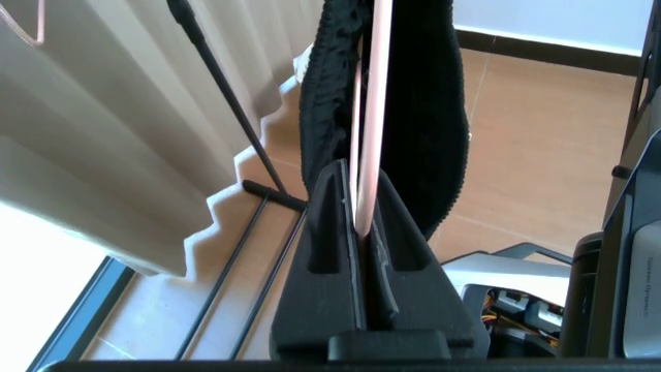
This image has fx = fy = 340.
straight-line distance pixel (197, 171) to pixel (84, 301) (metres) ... 0.58
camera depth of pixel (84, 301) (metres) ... 1.11
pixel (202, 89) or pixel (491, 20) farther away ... pixel (491, 20)
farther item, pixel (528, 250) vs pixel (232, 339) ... pixel (232, 339)
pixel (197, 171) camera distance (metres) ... 1.12
